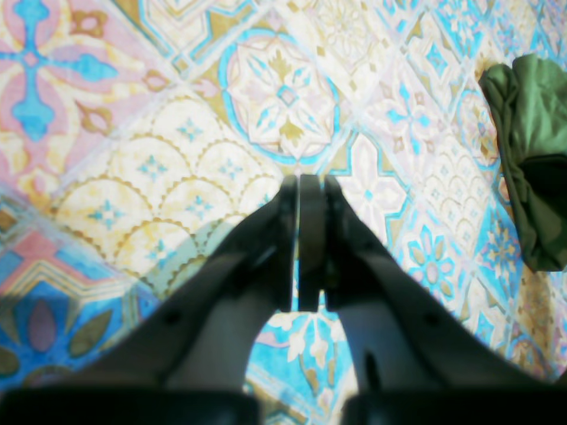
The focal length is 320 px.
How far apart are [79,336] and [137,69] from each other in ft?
0.395

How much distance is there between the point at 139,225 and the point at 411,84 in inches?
9.70

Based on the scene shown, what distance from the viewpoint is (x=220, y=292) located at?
0.072m

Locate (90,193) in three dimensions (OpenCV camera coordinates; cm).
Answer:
(-8.0, -0.8, 14.2)

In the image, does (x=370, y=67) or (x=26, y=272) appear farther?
(x=370, y=67)

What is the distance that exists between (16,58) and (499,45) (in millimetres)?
473

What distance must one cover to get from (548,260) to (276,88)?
1.147 ft

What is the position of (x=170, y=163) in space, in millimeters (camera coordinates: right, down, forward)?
(-54, -23, 160)

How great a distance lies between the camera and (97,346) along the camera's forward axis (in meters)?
0.134

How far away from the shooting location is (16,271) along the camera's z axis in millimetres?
126

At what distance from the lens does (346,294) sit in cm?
9.0

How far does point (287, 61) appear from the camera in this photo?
0.206 metres

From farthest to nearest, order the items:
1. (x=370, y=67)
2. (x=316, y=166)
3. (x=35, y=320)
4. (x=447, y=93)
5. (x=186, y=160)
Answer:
(x=447, y=93) → (x=370, y=67) → (x=316, y=166) → (x=186, y=160) → (x=35, y=320)

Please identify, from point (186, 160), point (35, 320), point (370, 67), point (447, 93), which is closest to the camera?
point (35, 320)

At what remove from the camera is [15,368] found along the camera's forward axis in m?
0.121

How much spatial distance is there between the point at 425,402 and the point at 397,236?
0.206 meters

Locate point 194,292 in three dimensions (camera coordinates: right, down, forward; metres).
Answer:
(-0.019, 0.017, 0.071)

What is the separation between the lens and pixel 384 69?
25.6 cm

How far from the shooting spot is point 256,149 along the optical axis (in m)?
0.185

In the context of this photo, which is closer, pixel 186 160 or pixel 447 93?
pixel 186 160

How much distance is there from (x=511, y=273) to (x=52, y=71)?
1.281 feet

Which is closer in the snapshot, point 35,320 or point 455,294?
point 35,320

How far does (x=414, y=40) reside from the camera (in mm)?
285
